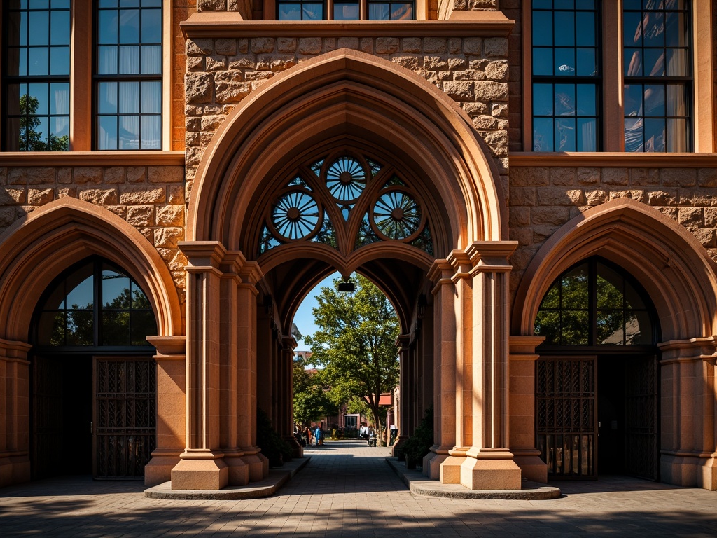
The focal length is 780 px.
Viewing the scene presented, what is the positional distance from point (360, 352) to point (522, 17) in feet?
96.2

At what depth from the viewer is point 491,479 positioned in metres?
11.0

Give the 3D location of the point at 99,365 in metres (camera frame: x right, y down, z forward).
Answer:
(-4.39, 1.63, 13.23)

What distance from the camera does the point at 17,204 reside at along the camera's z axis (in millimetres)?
12578

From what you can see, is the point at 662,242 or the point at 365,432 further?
the point at 365,432

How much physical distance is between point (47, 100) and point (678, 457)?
12.1 m

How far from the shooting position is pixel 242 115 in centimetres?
1199

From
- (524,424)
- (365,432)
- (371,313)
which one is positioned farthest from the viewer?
(365,432)

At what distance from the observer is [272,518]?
914cm

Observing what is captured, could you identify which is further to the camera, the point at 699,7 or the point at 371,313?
the point at 371,313

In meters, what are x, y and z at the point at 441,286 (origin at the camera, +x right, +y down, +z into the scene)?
(1.34, 0.29, 12.68)

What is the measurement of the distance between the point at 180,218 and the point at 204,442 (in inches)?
142

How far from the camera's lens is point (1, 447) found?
1258cm

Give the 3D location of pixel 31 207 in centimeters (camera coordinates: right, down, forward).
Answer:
(-529, -100, 1258)

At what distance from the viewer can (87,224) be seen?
41.6ft

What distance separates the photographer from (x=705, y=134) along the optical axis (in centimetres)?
1298

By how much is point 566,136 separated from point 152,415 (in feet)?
27.7

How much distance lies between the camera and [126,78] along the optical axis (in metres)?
13.5

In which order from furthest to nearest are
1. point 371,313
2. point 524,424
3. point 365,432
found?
1. point 365,432
2. point 371,313
3. point 524,424

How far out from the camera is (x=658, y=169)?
41.8ft

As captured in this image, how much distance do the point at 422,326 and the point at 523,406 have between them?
203 inches

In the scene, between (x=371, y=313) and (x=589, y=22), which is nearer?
(x=589, y=22)

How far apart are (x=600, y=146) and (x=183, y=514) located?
8906 mm
